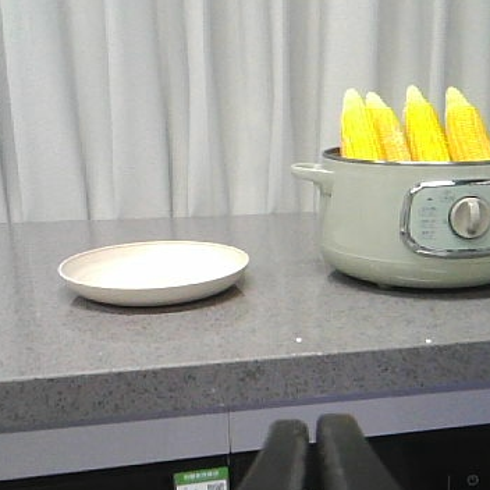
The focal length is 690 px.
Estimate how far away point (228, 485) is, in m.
0.584
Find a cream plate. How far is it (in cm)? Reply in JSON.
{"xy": [146, 272], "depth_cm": 76.7}
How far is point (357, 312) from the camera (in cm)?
65.0
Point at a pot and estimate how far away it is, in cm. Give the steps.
Pixel: (400, 223)
Edges: (426, 163), (428, 287)
Size in the image = sqrt((428 - 426)**2 + (287 - 163)**2) = 124 px
Physical size ~ 12.0 cm
Distance from the camera = focal length * physical size / size in the image = 690 * 12.0 / 124 = 66.8 cm
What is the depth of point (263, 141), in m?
1.131
